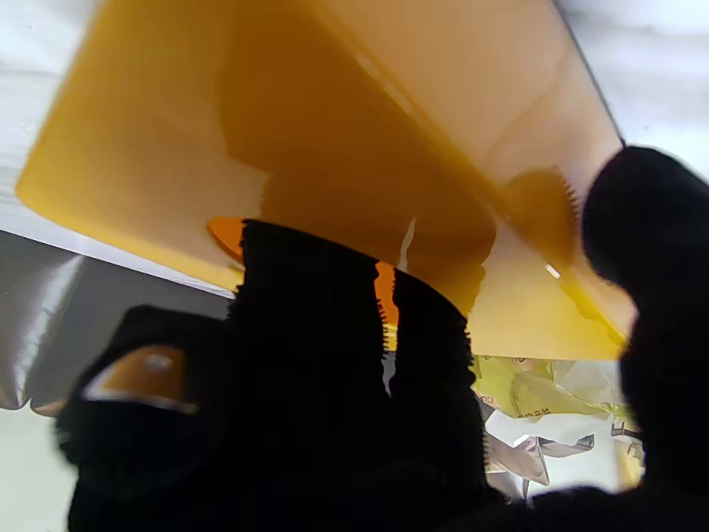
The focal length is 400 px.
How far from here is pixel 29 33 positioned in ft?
0.48

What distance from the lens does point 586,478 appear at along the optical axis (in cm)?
82.8

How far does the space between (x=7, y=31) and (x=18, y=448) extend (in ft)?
1.41

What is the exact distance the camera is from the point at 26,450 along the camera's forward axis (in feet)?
1.30

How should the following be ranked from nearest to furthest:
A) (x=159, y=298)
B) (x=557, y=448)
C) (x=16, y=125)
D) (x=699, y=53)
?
(x=699, y=53), (x=16, y=125), (x=159, y=298), (x=557, y=448)

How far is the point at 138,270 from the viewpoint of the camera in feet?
1.60

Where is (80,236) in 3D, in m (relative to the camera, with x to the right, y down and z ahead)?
(-0.289, -0.031, 0.404)

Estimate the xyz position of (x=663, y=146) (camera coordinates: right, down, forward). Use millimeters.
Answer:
(112, -43, 152)

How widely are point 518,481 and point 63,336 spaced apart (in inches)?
30.21

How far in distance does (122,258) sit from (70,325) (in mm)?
100

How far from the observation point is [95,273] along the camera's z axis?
479 millimetres

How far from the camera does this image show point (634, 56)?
4.77 inches

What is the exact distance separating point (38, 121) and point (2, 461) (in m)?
0.38

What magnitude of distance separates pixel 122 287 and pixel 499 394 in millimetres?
445

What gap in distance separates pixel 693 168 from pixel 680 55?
5.9 centimetres

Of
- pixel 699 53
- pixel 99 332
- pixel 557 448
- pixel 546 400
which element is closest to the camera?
pixel 699 53

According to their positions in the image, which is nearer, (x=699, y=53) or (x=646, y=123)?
(x=699, y=53)

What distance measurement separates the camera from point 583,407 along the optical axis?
260 mm

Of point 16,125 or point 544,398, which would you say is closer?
point 16,125

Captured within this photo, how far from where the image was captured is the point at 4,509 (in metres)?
0.37

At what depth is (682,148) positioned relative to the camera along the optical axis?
5.98 inches

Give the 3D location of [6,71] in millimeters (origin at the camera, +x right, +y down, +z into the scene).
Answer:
(-157, -88, 170)

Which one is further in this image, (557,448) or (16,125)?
(557,448)
